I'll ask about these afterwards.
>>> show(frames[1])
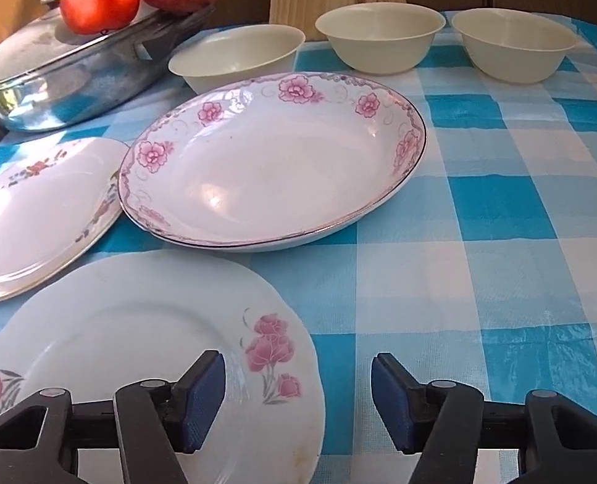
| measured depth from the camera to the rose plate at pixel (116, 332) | 208mm |
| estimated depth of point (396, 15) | 410mm |
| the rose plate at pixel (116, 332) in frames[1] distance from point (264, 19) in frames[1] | 462mm |
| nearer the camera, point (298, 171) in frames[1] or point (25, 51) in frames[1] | point (298, 171) in frames[1] |
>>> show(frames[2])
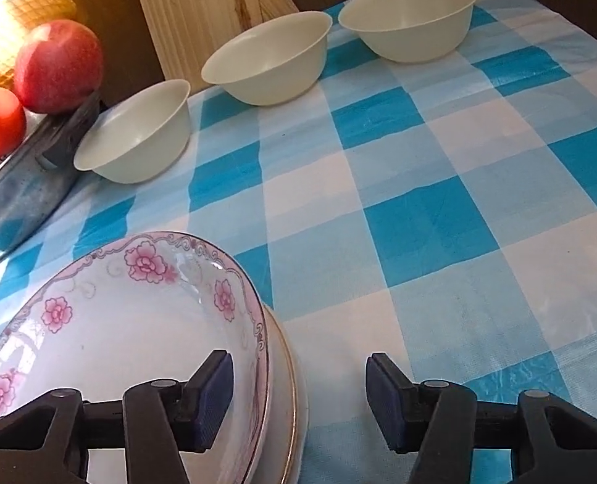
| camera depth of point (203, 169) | 347mm |
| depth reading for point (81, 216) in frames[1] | 287mm |
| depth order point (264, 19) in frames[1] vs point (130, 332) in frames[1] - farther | point (264, 19) in frames[1] |
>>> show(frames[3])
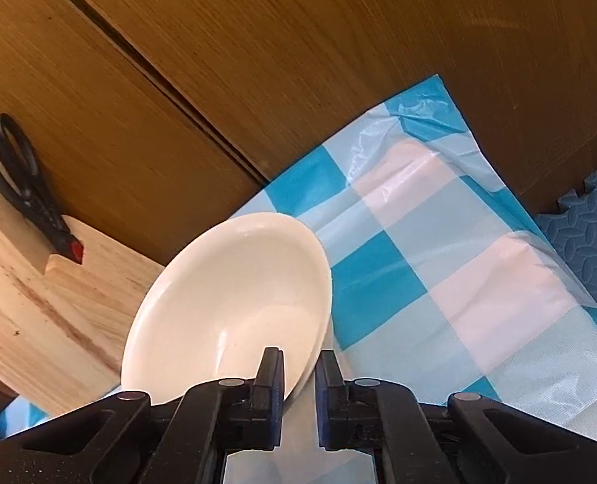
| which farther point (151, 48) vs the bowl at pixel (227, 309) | point (151, 48) |
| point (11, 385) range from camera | 306mm |
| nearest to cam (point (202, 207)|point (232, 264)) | point (232, 264) |
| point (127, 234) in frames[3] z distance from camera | 353mm |
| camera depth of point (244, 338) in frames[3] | 188mm |
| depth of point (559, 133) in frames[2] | 230mm |
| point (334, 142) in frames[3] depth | 338mm |
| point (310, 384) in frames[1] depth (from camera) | 169mm |
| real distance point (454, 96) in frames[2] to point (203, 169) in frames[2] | 192mm |
